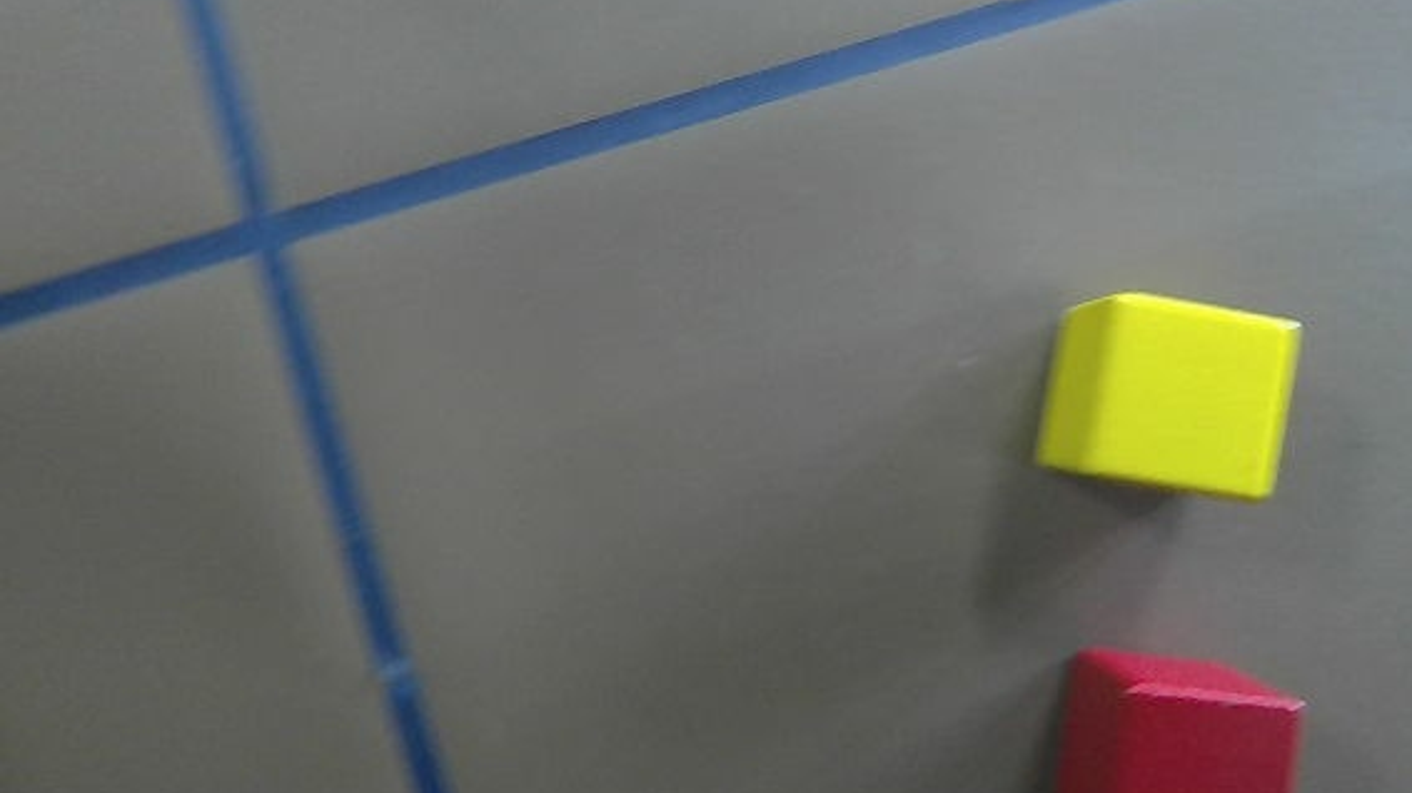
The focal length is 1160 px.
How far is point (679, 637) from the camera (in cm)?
34.5
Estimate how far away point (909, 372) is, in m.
0.35
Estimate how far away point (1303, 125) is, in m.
0.36
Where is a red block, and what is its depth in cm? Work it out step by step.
Position in the image: (1178, 756)
Edges: (1062, 752), (1293, 779)
Apparent span = sqrt((1293 - 1062)^2 + (779 - 752)^2) = 233 px
Physical span: about 6.3 cm
Distance = focal length * physical span / apparent span = 1160 * 6.3 / 233 = 31.4 cm
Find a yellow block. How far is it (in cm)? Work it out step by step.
Position in the image: (1166, 390)
Edges: (1050, 372), (1286, 414)
Apparent span = sqrt((1286 - 1050)^2 + (414 - 372)^2) = 240 px
Physical span: about 6.7 cm
Distance = focal length * physical span / apparent span = 1160 * 6.7 / 240 = 32.4 cm
